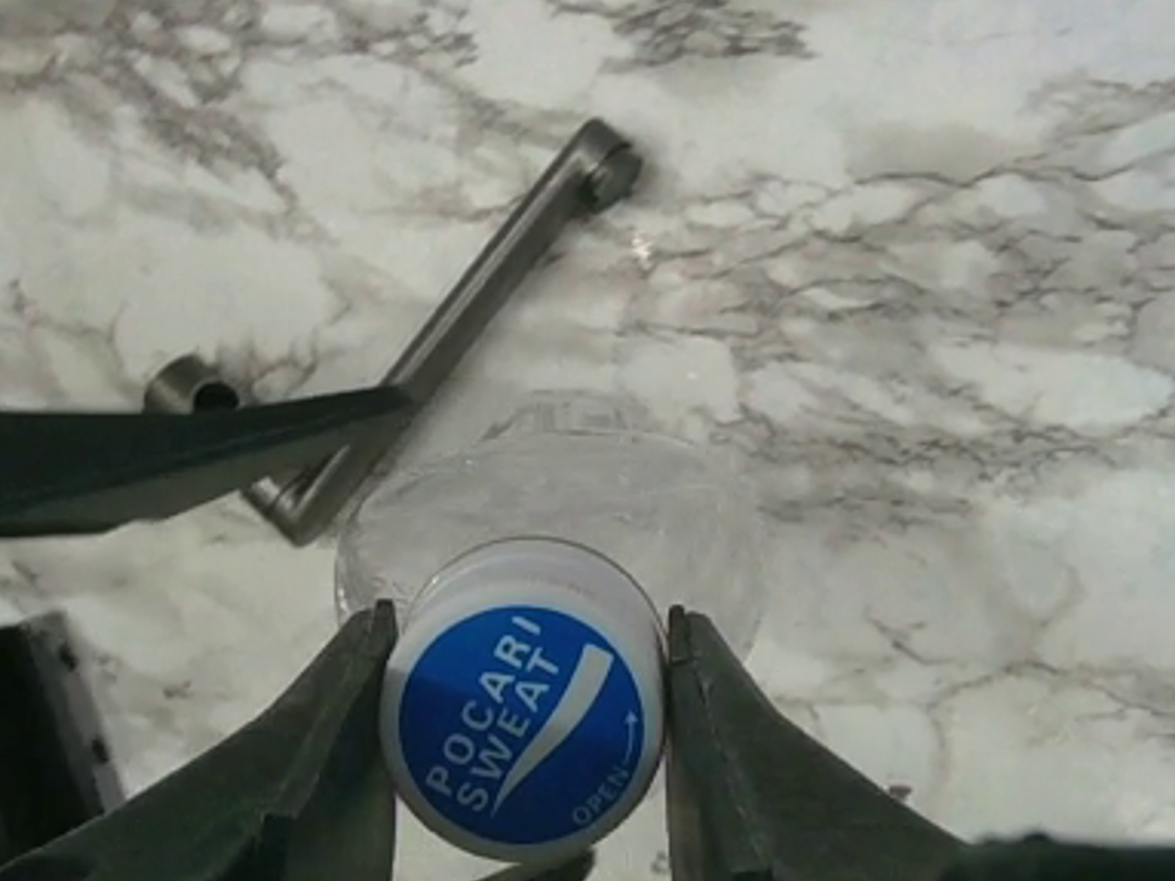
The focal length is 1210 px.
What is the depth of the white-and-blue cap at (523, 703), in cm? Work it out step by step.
Real span ≈ 3.5 cm
Endpoints: (523, 538), (523, 861)
Span in the image = 861 − 538 = 323 px
Depth = focal length × real span / span in the image = 1210 × 3.5 / 323 = 13.1 cm
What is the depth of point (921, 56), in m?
0.399
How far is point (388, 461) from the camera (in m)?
0.466
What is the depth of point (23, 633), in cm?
23.2
